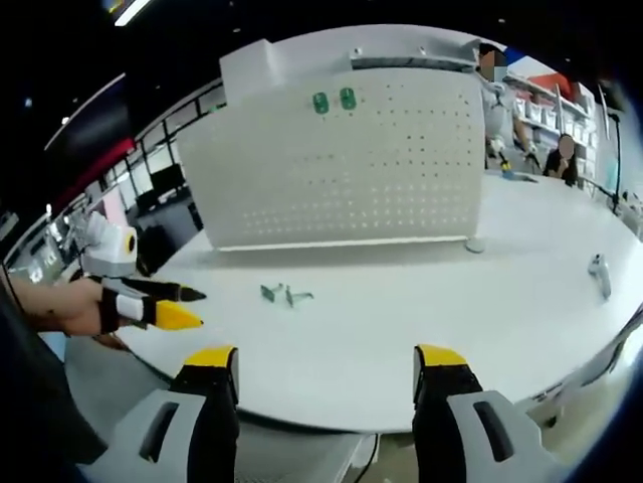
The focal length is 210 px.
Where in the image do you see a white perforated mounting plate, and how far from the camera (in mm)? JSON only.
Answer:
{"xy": [342, 161], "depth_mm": 390}

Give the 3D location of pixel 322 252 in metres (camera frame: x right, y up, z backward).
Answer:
(-0.008, -0.006, -0.485)

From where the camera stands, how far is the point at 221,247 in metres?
0.577

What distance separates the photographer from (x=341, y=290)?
36.8 centimetres

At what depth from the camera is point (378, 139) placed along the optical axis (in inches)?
13.90

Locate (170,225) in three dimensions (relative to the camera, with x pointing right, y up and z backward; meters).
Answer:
(-1.902, 0.289, -2.098)

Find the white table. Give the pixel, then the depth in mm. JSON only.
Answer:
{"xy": [422, 312], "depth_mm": 290}

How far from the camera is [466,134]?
303 mm

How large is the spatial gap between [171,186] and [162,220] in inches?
27.23

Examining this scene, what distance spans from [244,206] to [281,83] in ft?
8.953

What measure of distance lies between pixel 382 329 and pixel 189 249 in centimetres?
68.7

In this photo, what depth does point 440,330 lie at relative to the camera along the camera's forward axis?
25.5 centimetres

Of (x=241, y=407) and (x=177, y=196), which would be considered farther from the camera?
(x=177, y=196)

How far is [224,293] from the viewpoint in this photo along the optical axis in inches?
16.16

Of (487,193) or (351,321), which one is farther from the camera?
(487,193)

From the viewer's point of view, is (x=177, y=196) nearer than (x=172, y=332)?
No

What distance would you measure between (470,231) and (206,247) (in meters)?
0.769

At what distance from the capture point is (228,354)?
3.53 inches

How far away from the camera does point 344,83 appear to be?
0.990 feet
